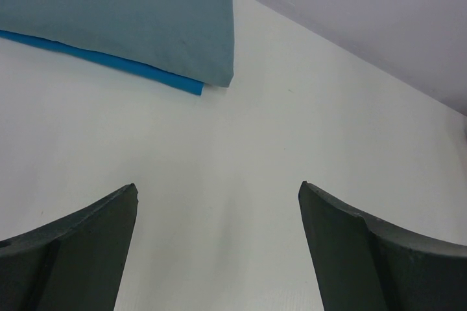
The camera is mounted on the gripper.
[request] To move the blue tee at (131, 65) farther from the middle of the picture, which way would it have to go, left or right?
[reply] left
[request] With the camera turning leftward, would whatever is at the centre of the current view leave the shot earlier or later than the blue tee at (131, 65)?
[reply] earlier
